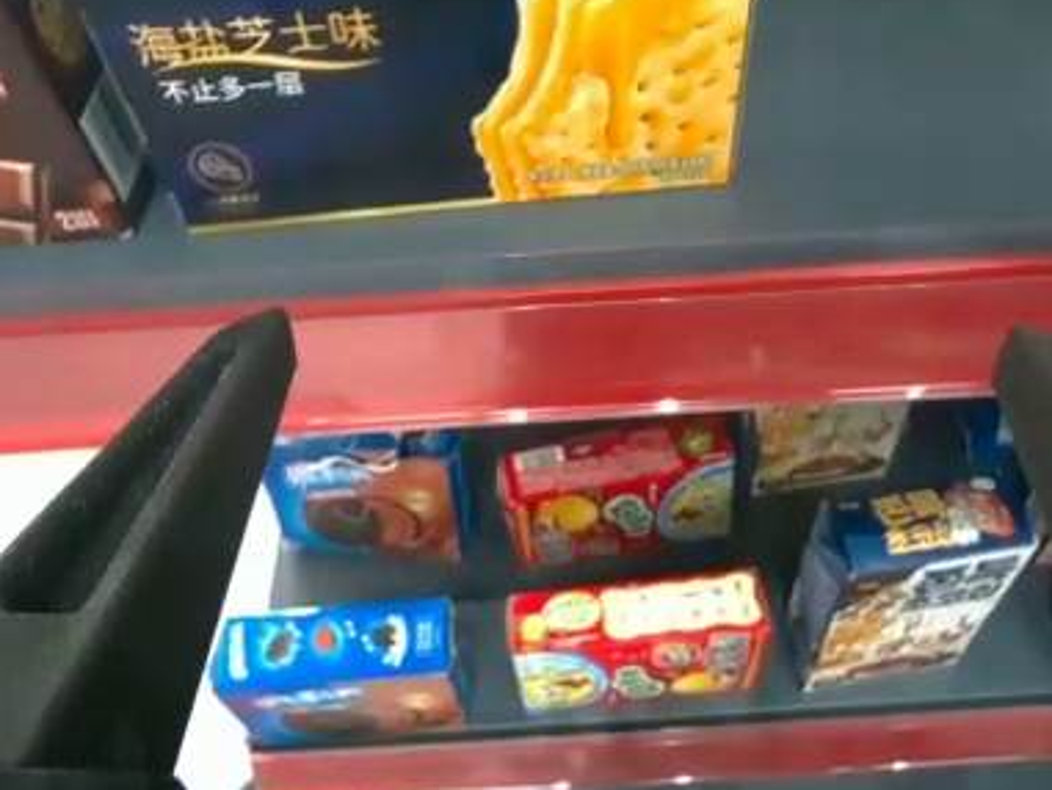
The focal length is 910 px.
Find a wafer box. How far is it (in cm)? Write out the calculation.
Location: (385, 48)
Edges: (106, 59), (744, 59)
Size in pixels = 744 - 106 = 638 px
True size ≈ 14.2 cm
Depth = focal length * true size / size in pixels = 910 * 14.2 / 638 = 20.3 cm
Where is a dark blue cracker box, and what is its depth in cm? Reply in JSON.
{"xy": [329, 675], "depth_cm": 48.2}
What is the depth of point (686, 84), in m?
0.213
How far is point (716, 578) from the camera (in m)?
0.507
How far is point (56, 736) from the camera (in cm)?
7.0
